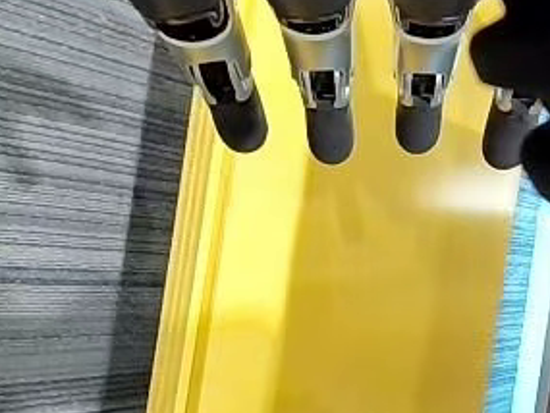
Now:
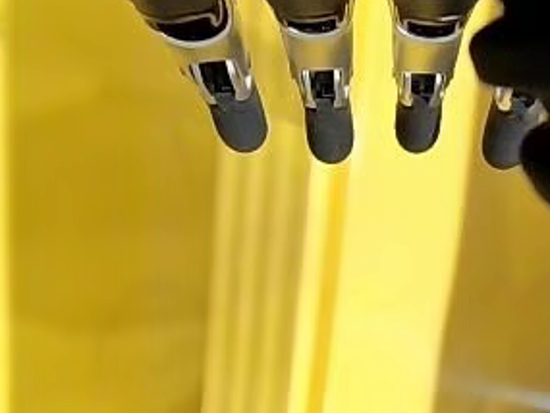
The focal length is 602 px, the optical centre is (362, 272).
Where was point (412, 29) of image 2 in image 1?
on the gripper
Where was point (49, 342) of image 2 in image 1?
out of view
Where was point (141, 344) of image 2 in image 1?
out of view
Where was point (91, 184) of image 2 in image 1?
[331, 374]
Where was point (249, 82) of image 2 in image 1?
on the gripper
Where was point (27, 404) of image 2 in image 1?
out of view
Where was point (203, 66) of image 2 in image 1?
on the gripper
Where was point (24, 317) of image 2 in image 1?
out of view
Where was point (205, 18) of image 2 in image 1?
on the gripper
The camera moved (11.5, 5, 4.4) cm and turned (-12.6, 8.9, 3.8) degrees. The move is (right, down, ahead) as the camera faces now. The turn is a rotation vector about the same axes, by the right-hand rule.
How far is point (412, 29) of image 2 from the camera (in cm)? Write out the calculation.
Same point in image 1: it moves with the camera, so can't triangulate
Depth by eye: about 13.0 cm
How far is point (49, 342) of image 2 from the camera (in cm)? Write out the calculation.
Same point in image 1: out of view, so can't triangulate
Depth by eye: about 50.3 cm
